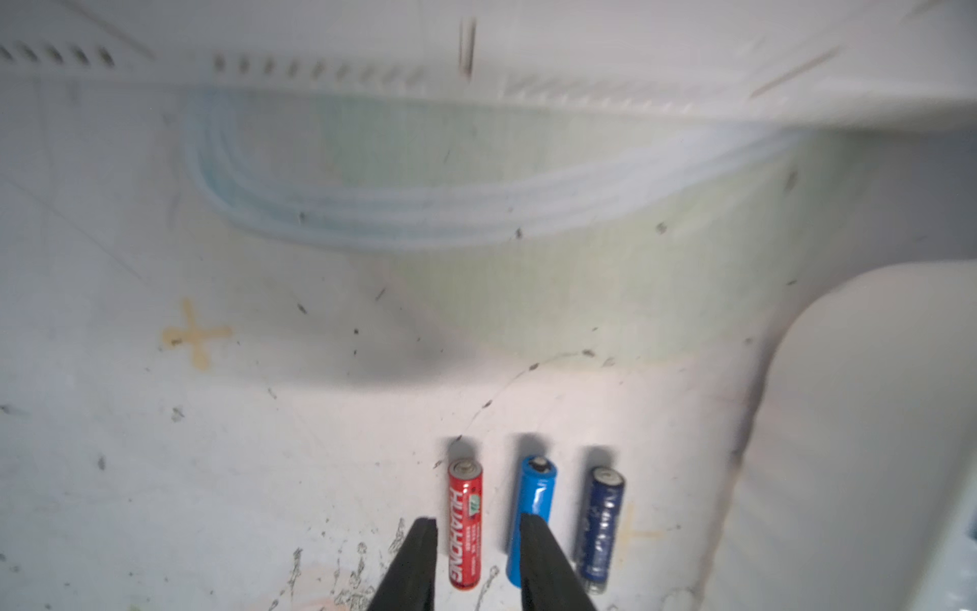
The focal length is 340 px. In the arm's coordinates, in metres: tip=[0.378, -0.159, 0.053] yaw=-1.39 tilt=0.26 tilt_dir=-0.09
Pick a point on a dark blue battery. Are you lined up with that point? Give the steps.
Dark blue battery: pixel (605, 491)
Going straight down, the gripper lands at: (471, 436)
Gap right in the picture: about 0.051 m
Gap up in the picture: about -0.016 m
Picture right, in the arm's axes = (cos(yaw), sin(yaw)) = (cos(-1.39), sin(-1.39)) = (0.180, -0.984)
Picture up, in the arm's axes = (-sin(yaw), cos(yaw)) = (0.984, 0.180)
Move = gap right * picture right + gap up * picture up = 0.051 * (0.180, -0.984) + (-0.016) * (0.984, 0.180) = (-0.007, -0.053) m
New position = tip + move = (0.378, -0.159) + (-0.007, -0.053) = (0.371, -0.212) m
Length of the move = sqrt((-0.007)^2 + (-0.053)^2) = 0.053 m
Lined up (within 0.02 m)? 0.053 >= 0.02, so no
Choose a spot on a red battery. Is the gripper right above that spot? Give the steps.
Red battery: pixel (463, 469)
Going straight down, the gripper lands at: (471, 436)
Gap right in the picture: about -0.004 m
Gap up in the picture: about -0.009 m
Picture right, in the arm's axes = (cos(yaw), sin(yaw)) = (cos(-1.39), sin(-1.39)) = (0.180, -0.984)
Picture up, in the arm's axes = (-sin(yaw), cos(yaw)) = (0.984, 0.180)
Move = gap right * picture right + gap up * picture up = -0.004 * (0.180, -0.984) + (-0.009) * (0.984, 0.180) = (-0.010, 0.002) m
New position = tip + move = (0.378, -0.159) + (-0.010, 0.002) = (0.368, -0.157) m
Length of the move = sqrt((-0.010)^2 + 0.002^2) = 0.010 m
Lined up (within 0.02 m)? 0.010 < 0.02, so yes
